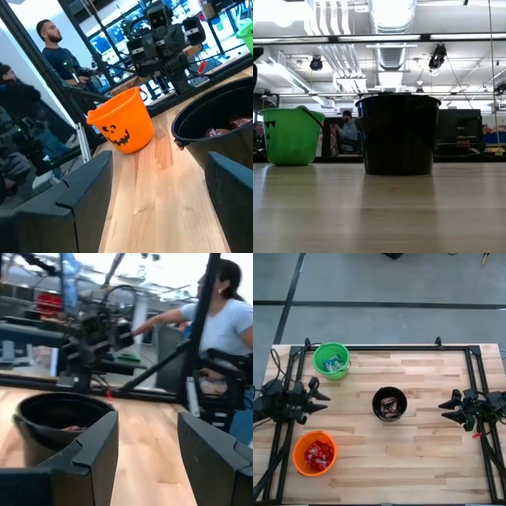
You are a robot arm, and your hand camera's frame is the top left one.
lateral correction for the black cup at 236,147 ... right by 8.6 centimetres
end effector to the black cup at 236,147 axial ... 11.9 centimetres
